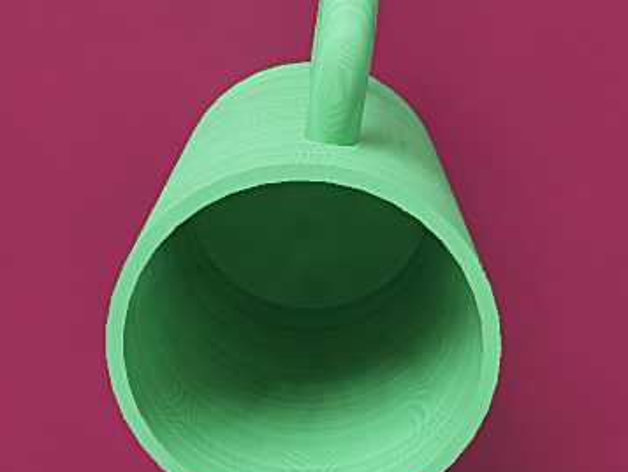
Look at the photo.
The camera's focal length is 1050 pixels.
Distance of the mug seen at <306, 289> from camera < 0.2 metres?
no

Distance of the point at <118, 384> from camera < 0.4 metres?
yes

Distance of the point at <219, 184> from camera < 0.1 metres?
no

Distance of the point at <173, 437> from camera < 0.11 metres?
no

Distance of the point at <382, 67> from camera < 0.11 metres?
no

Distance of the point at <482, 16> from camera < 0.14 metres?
no

